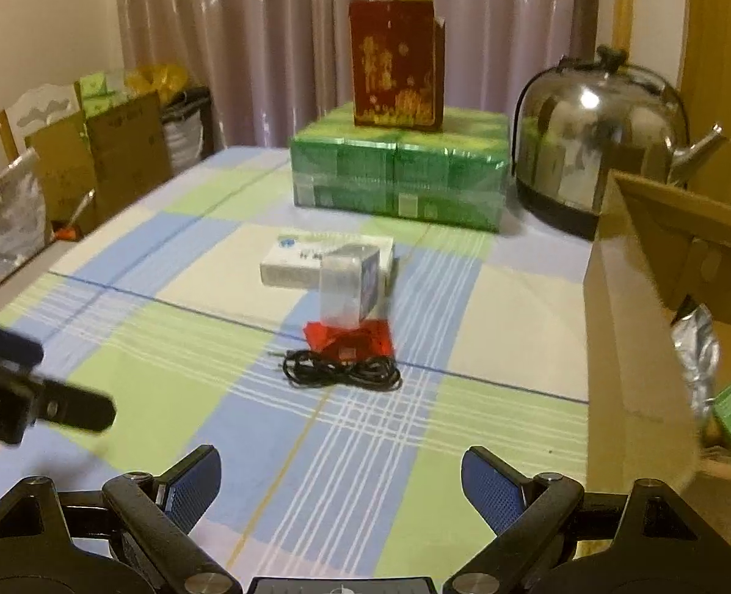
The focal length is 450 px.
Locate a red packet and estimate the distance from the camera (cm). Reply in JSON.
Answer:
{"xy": [349, 341], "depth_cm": 34.4}

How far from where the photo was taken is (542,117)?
0.519 metres

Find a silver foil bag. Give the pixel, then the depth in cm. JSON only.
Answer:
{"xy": [699, 361], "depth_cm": 25.4}

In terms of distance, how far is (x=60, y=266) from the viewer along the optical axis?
0.480 m

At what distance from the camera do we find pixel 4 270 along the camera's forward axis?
2.972ft

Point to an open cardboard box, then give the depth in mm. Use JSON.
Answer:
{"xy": [642, 348], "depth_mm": 208}

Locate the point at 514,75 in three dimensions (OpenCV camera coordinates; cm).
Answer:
(47.7, -71.3, 128.8)

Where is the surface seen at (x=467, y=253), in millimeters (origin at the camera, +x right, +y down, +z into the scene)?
(110, -48, 485)

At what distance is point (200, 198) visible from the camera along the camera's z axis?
0.614m

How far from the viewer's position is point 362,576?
20.7 cm

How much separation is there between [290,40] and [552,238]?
124.5 centimetres

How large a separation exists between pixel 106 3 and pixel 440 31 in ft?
6.045

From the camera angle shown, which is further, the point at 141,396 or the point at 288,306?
the point at 288,306

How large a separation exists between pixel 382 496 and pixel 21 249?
1174 millimetres

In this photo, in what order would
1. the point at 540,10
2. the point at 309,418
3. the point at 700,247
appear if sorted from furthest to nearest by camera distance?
the point at 540,10 > the point at 700,247 > the point at 309,418

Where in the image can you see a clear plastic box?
(349, 286)

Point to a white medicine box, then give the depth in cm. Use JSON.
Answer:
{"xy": [306, 262], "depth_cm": 42.2}

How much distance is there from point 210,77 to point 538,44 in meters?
1.160

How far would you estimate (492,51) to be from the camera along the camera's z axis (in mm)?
1257

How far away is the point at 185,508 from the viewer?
0.304 ft

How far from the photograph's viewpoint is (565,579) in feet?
0.172

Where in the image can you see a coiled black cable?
[342,376]

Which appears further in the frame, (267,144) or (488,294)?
(267,144)
